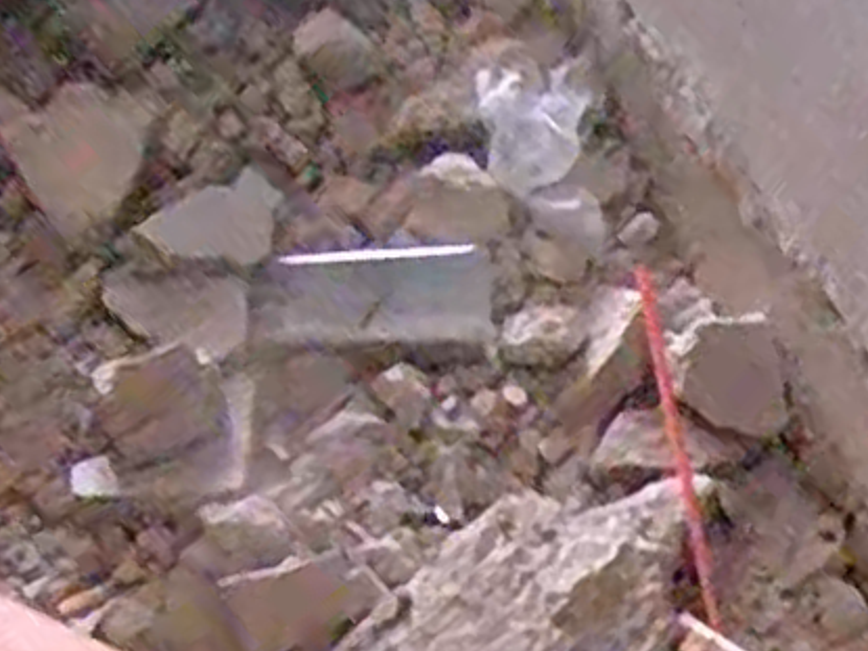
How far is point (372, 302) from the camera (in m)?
0.916
